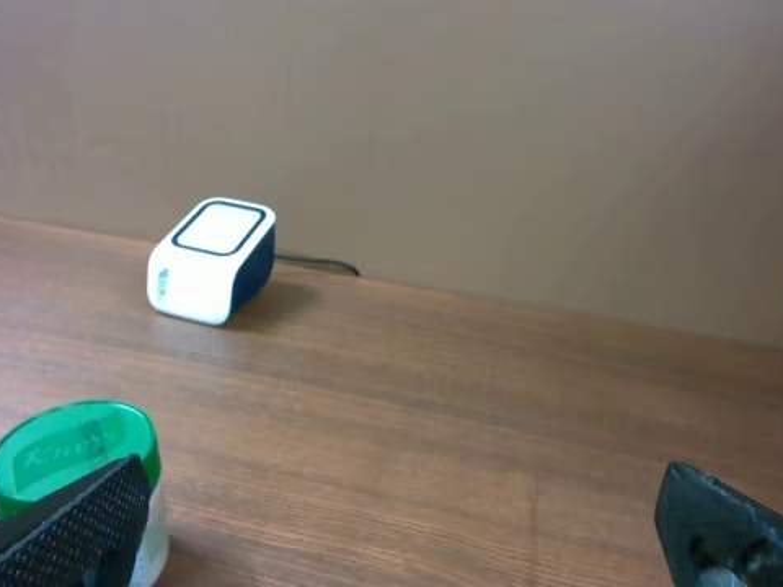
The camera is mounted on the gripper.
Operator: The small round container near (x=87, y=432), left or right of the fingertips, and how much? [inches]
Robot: left by 5.6
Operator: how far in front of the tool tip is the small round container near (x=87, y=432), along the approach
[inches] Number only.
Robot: 4.6
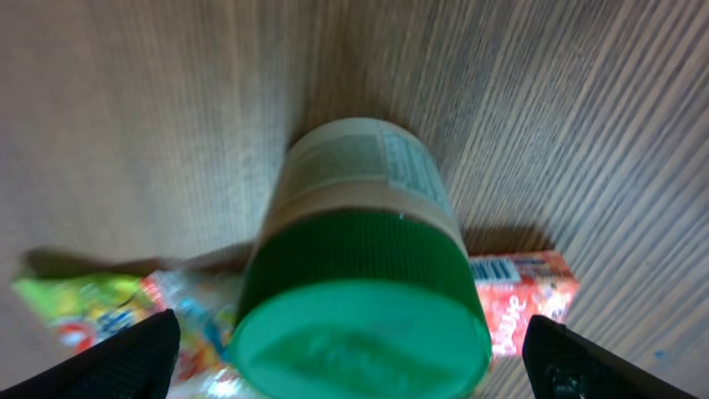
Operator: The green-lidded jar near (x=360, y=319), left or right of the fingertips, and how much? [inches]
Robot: right by 0.1
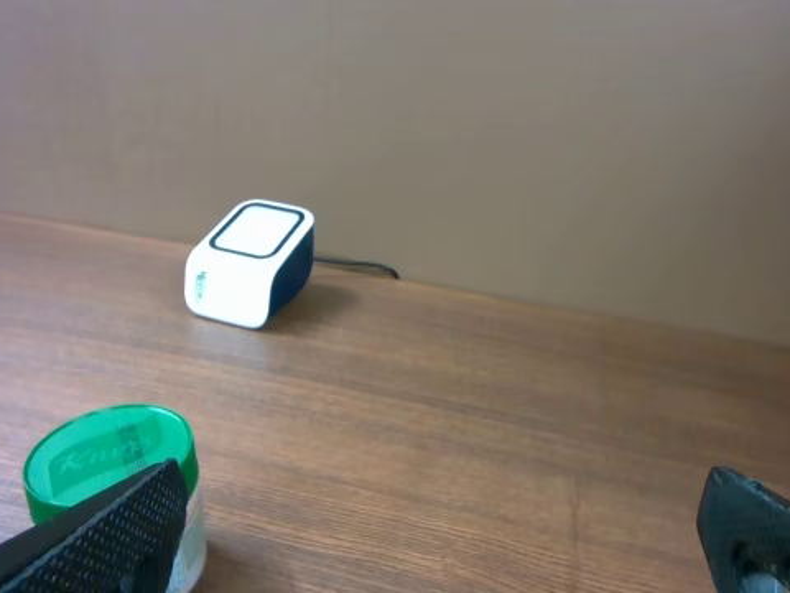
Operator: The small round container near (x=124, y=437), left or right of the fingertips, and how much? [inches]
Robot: left by 5.6
